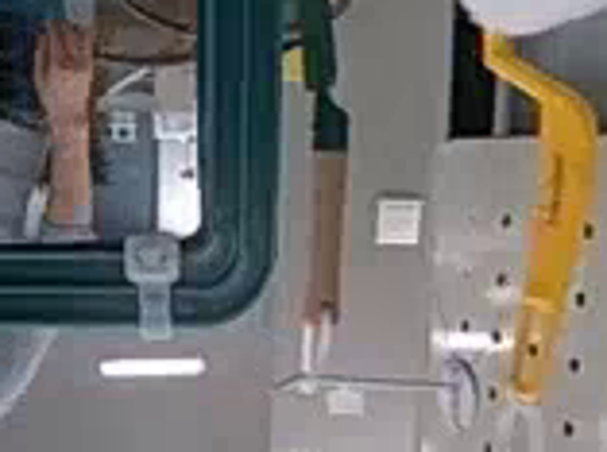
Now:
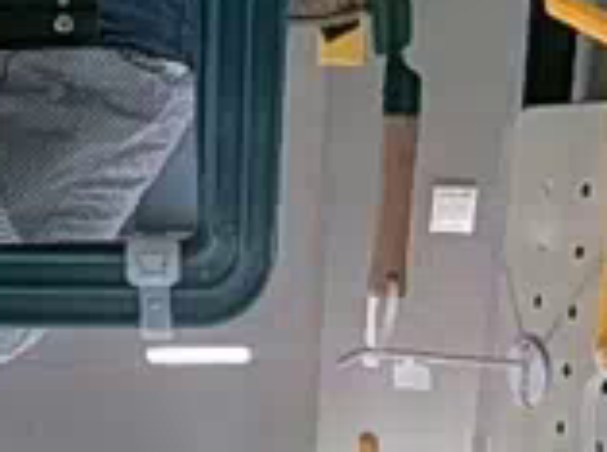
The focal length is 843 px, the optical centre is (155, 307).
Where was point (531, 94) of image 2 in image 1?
[456, 125]
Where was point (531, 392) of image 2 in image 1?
[461, 413]
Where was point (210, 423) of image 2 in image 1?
[164, 436]
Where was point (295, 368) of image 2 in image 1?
[246, 382]
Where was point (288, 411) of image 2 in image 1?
[241, 423]
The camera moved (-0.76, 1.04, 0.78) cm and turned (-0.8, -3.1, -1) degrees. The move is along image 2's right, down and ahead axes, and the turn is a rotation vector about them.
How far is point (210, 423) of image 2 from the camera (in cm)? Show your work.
Match in image 1: (164, 436)
Lens distortion: small
With the camera's turn undone = (164, 436) rotated by (0.8, 3.1, 1) degrees = (207, 425)
Parallax in x = 207 − 210 = -3 px, too small to triangulate
Depth by eye ≈ 366.7 cm
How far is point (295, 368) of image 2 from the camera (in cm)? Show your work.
Match in image 1: (246, 382)
Lens distortion: small
With the camera's turn undone = (246, 382) rotated by (0.8, 3.1, 1) degrees = (291, 373)
Parallax in y = 373 − 368 = 5 px, too small to triangulate
Depth by eye ≈ 249.9 cm
